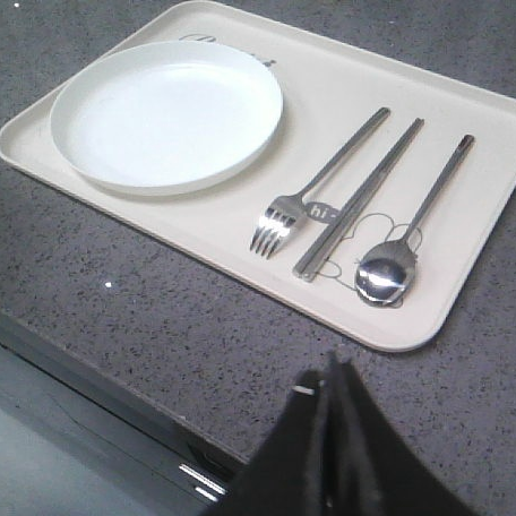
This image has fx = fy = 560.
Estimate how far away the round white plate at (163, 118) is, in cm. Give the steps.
Real size ≈ 18.2 cm
Edge pixels: (51, 117), (278, 117)
Size in pixels = 278 − 51 = 227 px
Depth = focal length × real size / size in pixels = 560 × 18.2 / 227 = 44.9 cm
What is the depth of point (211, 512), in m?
0.068
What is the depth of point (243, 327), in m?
0.357
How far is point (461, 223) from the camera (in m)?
0.404
